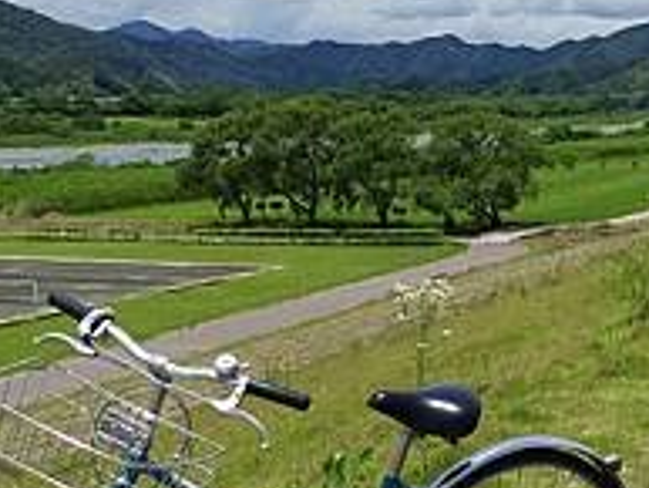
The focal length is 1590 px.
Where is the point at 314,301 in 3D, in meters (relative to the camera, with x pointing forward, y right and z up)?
(54.72, -0.30, -1.94)

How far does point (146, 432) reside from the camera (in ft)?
12.9

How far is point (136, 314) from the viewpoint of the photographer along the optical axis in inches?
2089

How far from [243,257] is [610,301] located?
5748 cm

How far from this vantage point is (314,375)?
25.9 meters

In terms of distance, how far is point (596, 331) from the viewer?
15484 millimetres

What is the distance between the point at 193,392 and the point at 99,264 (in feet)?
236

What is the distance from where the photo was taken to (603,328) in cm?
1545

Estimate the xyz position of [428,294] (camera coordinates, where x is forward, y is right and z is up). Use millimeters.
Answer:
(10922, 713, -346)

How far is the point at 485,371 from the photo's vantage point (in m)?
15.5

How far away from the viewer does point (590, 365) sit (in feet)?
39.2

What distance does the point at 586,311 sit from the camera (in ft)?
64.2

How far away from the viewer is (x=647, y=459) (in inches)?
329

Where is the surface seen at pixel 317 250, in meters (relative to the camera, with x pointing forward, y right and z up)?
(78.24, -0.27, -0.33)

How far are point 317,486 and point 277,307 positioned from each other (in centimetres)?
4437

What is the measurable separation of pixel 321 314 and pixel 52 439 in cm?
4596

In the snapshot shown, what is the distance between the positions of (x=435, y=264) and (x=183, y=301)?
1515 cm
